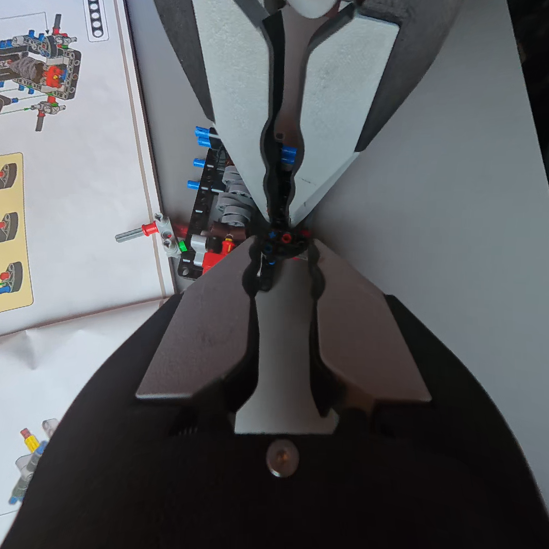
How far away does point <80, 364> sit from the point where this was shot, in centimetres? 15.1 centimetres
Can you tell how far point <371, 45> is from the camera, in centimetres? 8.0 centimetres
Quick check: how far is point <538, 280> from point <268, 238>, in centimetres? 18.4 centimetres
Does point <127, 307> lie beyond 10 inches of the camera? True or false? False
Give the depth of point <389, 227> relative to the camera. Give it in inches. 7.1 inches
